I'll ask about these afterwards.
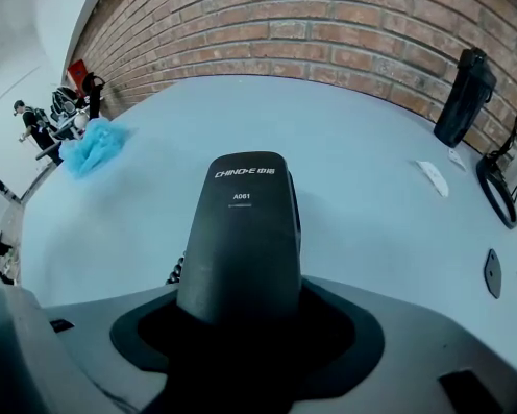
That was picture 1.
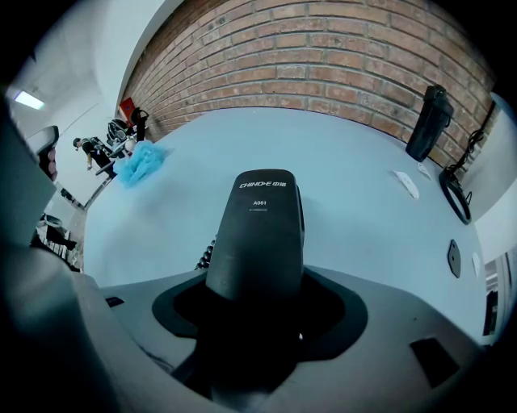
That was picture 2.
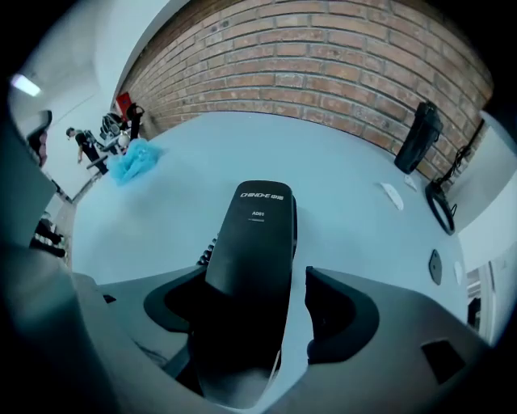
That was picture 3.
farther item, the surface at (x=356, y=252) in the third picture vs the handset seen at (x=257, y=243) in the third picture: The surface at (x=356, y=252) in the third picture.
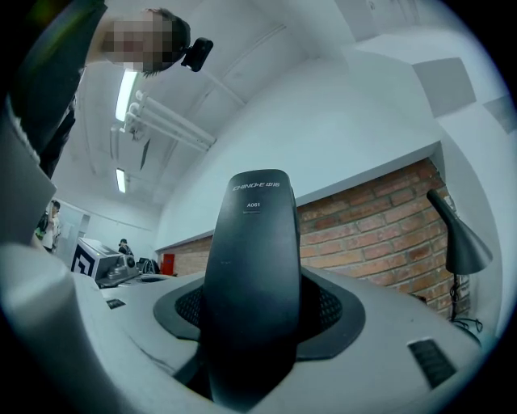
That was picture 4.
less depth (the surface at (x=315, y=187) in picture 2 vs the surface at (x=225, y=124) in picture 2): The surface at (x=315, y=187) in picture 2.
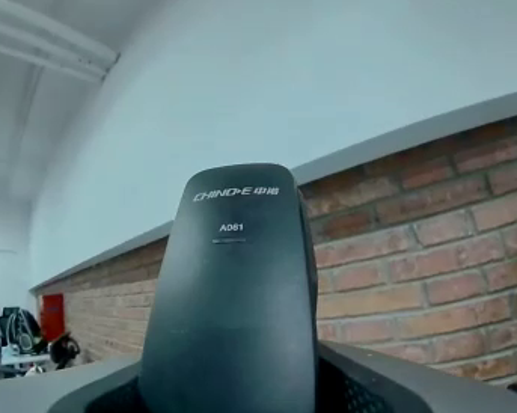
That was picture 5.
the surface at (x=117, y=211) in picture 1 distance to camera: 0.16 meters.
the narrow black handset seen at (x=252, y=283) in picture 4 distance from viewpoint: 0.06 meters.
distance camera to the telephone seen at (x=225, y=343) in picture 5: 0.06 meters.
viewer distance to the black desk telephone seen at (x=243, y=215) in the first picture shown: 0.09 meters.
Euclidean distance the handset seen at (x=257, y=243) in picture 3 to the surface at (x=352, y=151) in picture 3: 0.36 meters.
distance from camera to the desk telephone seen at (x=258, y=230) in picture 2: 0.09 meters.
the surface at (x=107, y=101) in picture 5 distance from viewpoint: 1.19 meters.
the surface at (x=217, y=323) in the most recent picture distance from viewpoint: 0.07 meters.
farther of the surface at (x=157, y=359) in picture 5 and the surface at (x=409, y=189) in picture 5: The surface at (x=409, y=189) in picture 5.
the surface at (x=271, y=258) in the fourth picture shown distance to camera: 0.07 meters.
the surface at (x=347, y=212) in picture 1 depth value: 0.15 meters.
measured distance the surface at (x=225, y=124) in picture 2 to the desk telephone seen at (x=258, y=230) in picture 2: 0.41 meters.
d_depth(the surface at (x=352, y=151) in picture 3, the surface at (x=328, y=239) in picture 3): 0.13 meters.
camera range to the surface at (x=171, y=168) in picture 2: 0.24 meters.
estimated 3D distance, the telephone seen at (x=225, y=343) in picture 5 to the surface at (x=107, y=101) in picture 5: 1.61 meters.
